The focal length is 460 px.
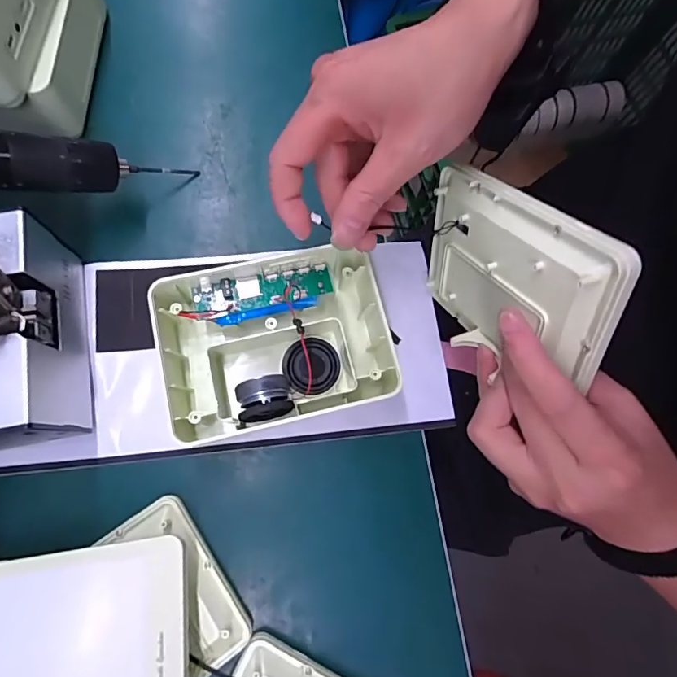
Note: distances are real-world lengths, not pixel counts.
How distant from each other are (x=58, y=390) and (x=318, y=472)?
182 millimetres

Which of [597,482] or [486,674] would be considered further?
[486,674]

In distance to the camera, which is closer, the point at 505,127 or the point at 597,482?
the point at 597,482

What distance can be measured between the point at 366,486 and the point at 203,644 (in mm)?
135

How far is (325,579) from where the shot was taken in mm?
310

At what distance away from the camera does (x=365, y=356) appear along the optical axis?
33.1cm

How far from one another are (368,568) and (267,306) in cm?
18.7

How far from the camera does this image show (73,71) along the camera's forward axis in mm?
329

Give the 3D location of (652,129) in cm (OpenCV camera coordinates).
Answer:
(25.1, -16.8, 37.3)

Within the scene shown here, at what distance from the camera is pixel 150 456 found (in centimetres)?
30.6

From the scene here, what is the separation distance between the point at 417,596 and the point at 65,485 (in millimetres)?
240

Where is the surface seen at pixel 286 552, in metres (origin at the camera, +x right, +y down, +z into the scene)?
(-0.035, 0.140, 0.311)

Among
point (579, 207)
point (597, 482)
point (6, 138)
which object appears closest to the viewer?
point (597, 482)

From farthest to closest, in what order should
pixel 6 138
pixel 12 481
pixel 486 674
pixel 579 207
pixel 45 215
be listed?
pixel 486 674 > pixel 579 207 > pixel 45 215 > pixel 12 481 > pixel 6 138

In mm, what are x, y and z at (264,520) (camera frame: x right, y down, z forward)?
(-51, 121, 314)

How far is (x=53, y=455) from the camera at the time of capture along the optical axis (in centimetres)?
30.2

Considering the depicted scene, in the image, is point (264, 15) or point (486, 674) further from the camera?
point (486, 674)

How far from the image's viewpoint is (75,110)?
12.99 inches

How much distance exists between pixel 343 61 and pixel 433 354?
20.7cm

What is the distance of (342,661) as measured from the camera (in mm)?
295

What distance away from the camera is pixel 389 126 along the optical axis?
8.62 inches

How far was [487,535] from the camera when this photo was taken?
1.598 feet
